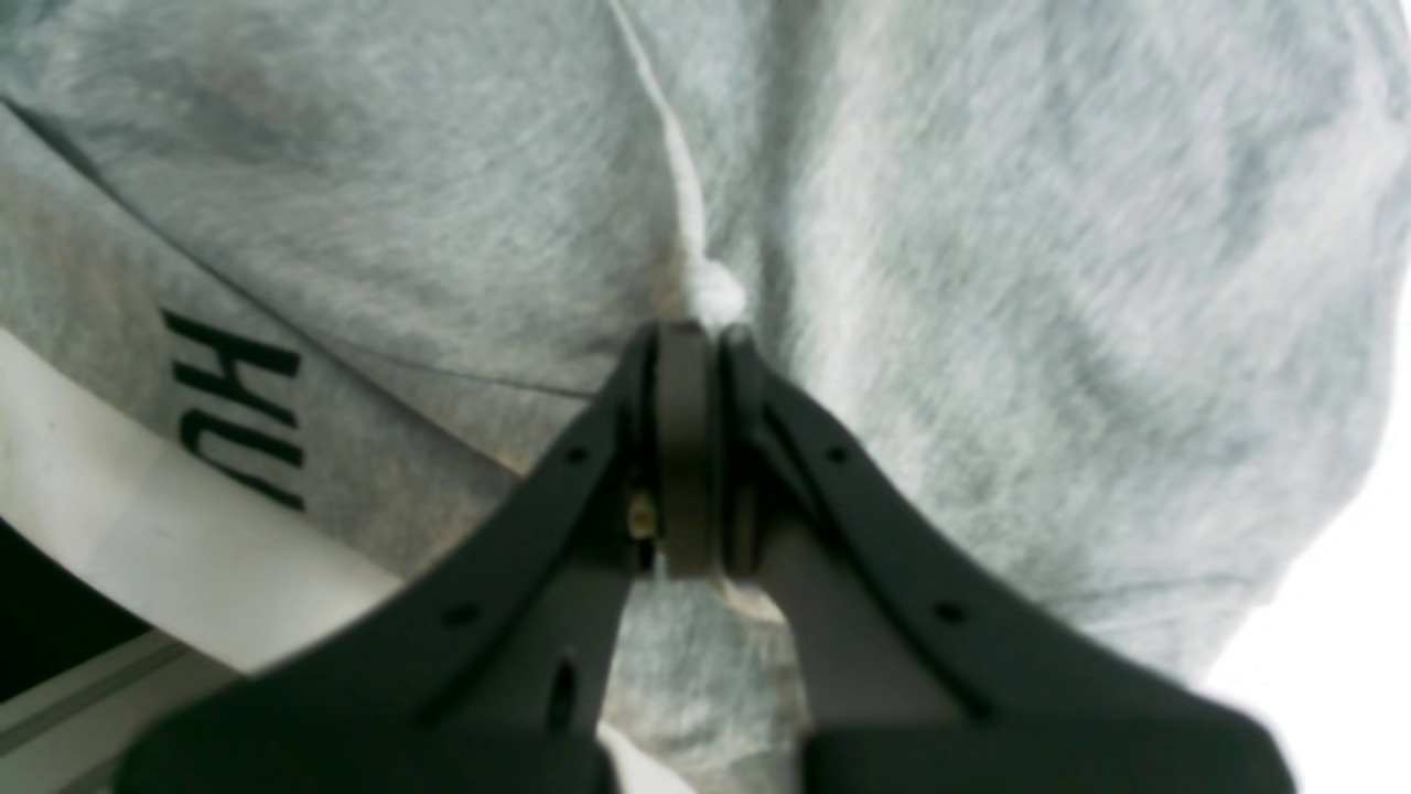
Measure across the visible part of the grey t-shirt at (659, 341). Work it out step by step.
Actual size: about 35.2 cm
Edge pixels: (21, 341), (1391, 341)
Size in pixels = 1391 - 21 = 1370 px
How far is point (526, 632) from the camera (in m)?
0.060
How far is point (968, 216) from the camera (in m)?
0.141
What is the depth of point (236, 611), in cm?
17.8
